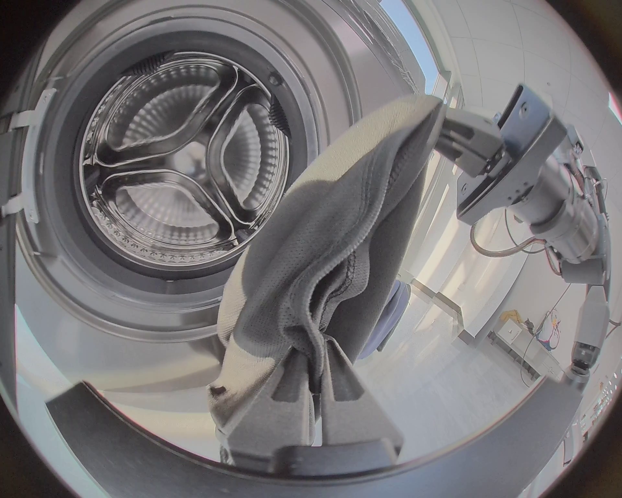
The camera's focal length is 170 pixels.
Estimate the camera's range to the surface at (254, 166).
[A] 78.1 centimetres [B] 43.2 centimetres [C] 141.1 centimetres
[B]
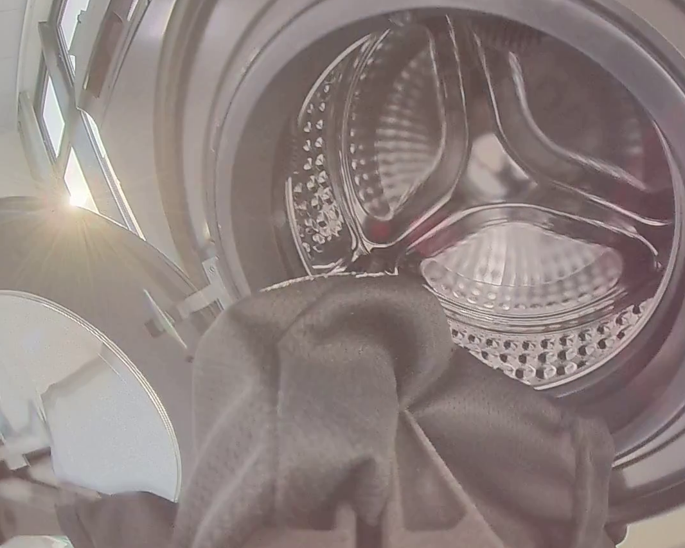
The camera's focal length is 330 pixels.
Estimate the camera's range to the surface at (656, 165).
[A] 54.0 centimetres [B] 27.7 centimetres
[B]
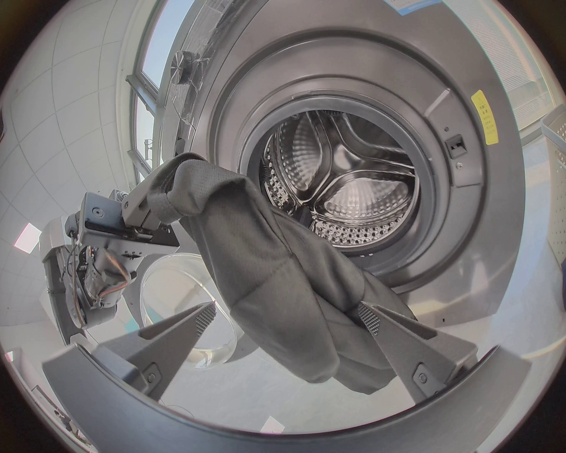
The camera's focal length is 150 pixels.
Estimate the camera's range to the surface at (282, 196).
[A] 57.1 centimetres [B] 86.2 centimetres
[A]
